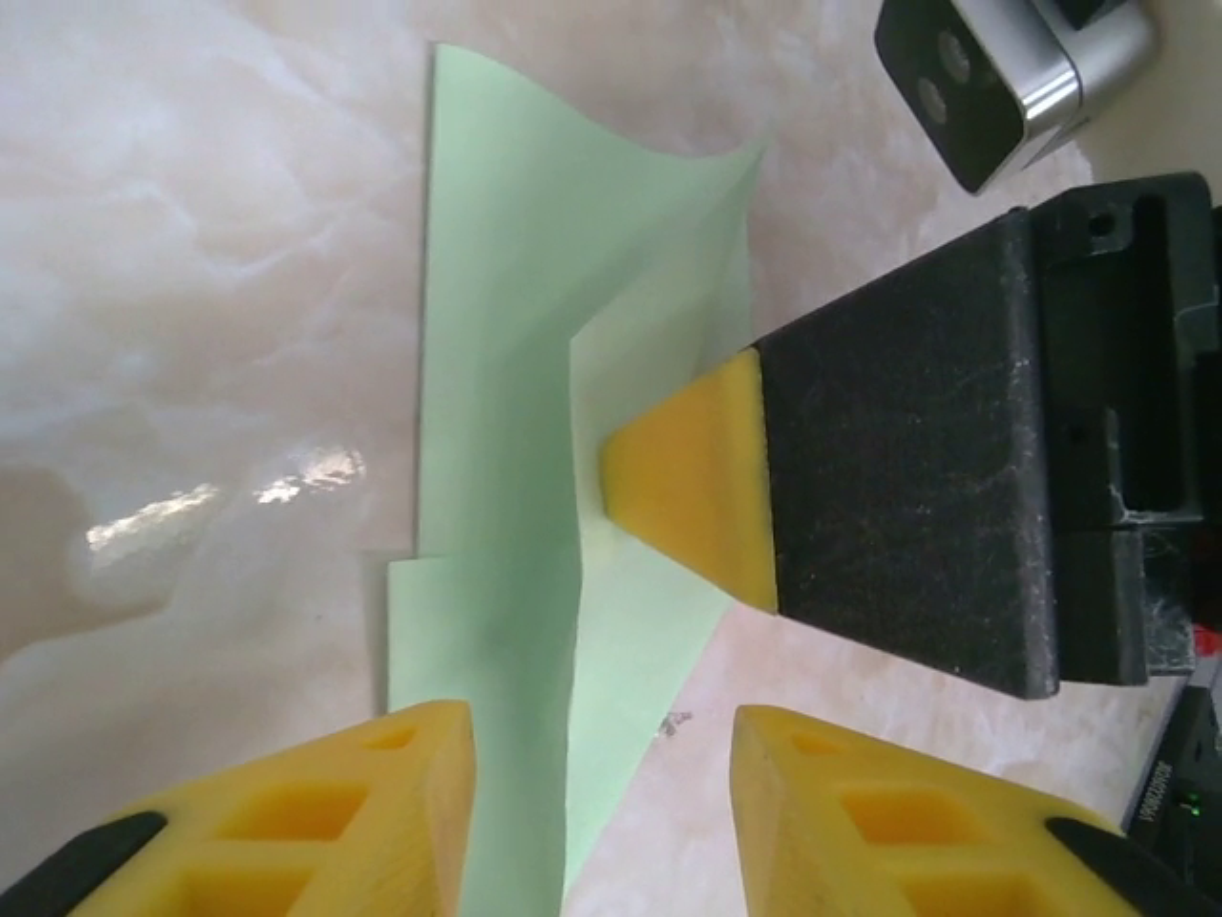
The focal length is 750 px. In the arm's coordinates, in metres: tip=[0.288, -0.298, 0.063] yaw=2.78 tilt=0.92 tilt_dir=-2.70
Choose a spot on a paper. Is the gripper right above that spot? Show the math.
Paper: at (537, 616)
Where the gripper would land: (413, 694)
Gap right in the picture ≈ 0.025 m
Gap up in the picture ≈ 0.013 m
Picture right, in the arm's axes = (cos(yaw), sin(yaw)) = (cos(2.78), sin(2.78)) = (-0.935, 0.354)
Picture up, in the arm's axes = (-sin(yaw), cos(yaw)) = (-0.354, -0.935)
Move = gap right × picture right + gap up × picture up = 0.025 × (-0.935, 0.354) + 0.013 × (-0.354, -0.935) = (-0.028, -0.003) m
Target = tip + move = (0.288, -0.298) + (-0.028, -0.003) = (0.260, -0.301) m
Length of the move = √((-0.028)² + (-0.003)²) = 0.028 m
Lined up (within 0.02 m)? 0.028 ≥ 0.02, so no
